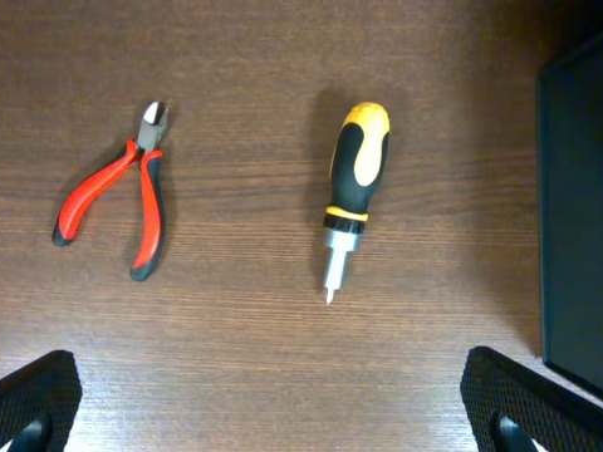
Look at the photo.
For the tool tip to get to the screwdriver near (361, 151), move it 4.9 cm to the right, 1.0 cm up and 15.0 cm forward.
In this image, the orange-and-black pliers near (142, 151) sit on the gripper's left.
In the gripper's frame, the orange-and-black pliers near (142, 151)'s up/down displacement from the approach line is 0.3 cm up.
The approach-axis offset between the TCP and the orange-and-black pliers near (142, 151) is 17.8 cm.
